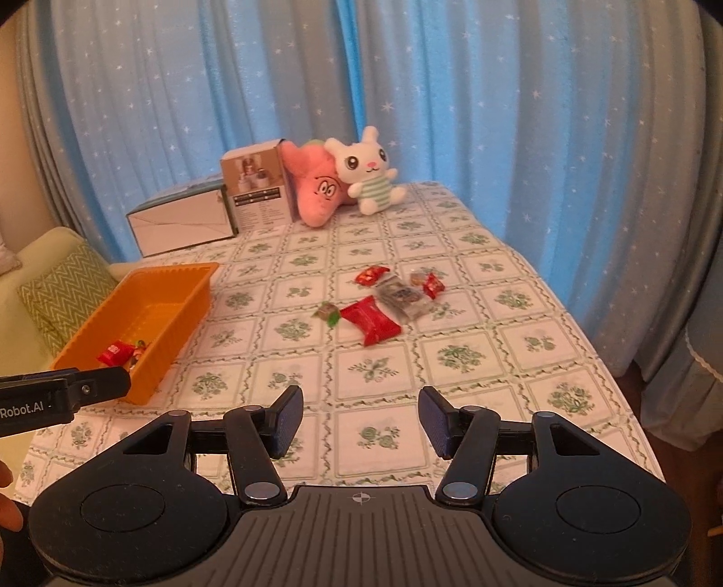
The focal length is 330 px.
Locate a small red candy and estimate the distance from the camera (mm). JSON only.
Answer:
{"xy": [372, 273], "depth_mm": 499}

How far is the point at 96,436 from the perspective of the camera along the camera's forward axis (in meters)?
0.319

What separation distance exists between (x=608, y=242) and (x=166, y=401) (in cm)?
125.1

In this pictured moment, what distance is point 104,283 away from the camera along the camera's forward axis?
1.103 meters

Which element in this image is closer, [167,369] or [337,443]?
[337,443]

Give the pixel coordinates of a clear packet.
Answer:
(402, 296)

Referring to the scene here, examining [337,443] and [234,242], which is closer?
[337,443]

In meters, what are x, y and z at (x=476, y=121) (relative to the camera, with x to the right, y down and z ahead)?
(0.314, -0.516, 0.767)

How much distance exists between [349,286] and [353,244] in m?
0.128

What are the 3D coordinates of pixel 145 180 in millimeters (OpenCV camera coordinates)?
(-823, -504, 1032)

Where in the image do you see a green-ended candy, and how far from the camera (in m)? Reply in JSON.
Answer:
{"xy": [328, 312], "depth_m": 0.442}

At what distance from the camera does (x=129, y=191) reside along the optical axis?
1.082 metres

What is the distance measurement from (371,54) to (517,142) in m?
0.454

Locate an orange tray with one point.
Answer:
(190,289)

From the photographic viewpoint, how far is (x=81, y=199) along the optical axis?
107.2 cm

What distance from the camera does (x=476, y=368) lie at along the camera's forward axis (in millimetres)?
351

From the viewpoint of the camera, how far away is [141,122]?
0.869 m

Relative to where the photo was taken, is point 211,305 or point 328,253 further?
point 328,253

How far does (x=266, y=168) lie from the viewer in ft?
2.138

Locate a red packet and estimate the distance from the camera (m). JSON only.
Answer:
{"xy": [372, 321], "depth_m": 0.398}

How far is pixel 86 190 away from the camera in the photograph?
3.492 feet

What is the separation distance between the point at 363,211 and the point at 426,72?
1.399ft
